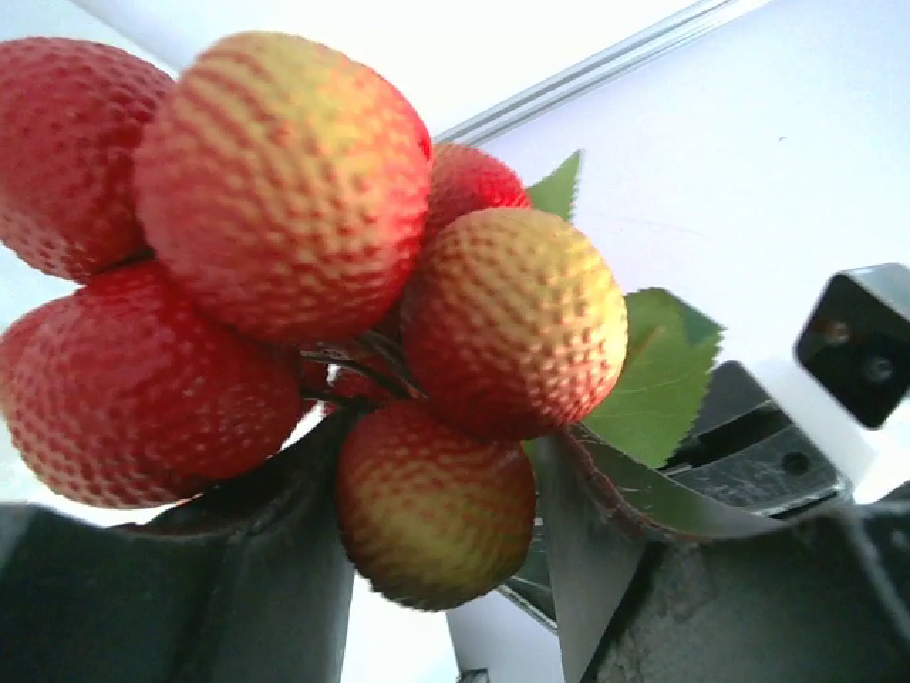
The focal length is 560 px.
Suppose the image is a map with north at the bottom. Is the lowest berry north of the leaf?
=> yes
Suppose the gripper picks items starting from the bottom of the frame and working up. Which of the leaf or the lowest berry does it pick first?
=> the lowest berry
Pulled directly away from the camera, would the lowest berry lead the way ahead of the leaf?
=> no
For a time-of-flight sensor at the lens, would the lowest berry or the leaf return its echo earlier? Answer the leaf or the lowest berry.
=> the lowest berry
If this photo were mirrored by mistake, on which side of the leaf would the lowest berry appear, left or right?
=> right
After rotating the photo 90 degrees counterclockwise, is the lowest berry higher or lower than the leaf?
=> lower
